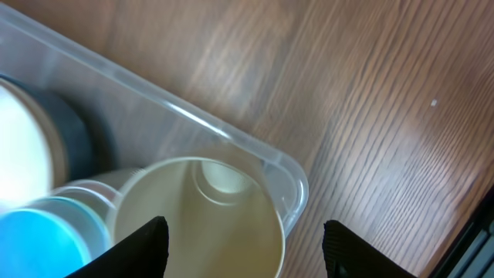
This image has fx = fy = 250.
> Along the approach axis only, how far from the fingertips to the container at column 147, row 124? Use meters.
Around 0.205 m to go.
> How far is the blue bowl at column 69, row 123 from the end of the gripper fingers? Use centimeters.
Looks like 23.3 cm.
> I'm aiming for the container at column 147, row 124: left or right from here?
Left for the container at column 147, row 124.
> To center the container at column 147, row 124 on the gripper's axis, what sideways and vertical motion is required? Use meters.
Move the gripper 0.121 m left and 0.043 m down.
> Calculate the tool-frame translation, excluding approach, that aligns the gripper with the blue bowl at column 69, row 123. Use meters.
To line the gripper up with the blue bowl at column 69, row 123 in its own frame, it should move 0.174 m left and 0.021 m down.
